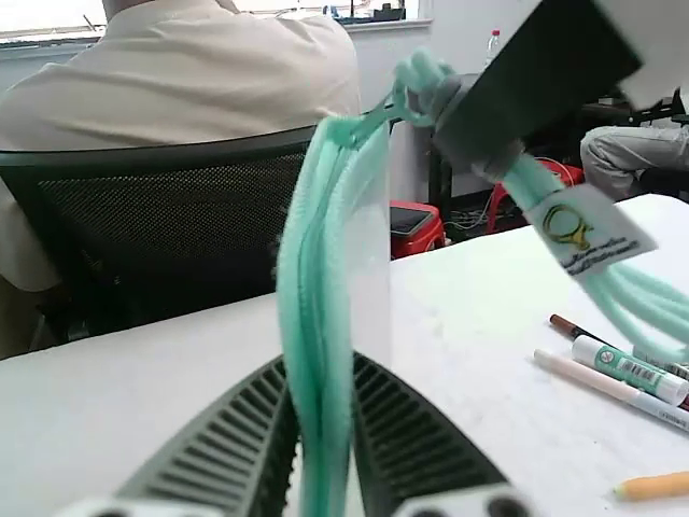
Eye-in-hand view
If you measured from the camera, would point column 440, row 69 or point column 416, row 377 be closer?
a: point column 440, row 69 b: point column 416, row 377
a
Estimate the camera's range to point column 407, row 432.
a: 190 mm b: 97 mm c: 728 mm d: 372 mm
b
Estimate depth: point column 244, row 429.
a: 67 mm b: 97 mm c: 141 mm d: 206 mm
b
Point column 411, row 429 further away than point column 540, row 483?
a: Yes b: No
b
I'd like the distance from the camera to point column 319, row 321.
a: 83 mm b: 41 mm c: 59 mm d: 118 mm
d
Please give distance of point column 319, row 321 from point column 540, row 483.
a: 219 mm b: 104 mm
a
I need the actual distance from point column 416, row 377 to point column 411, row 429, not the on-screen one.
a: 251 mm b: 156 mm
a
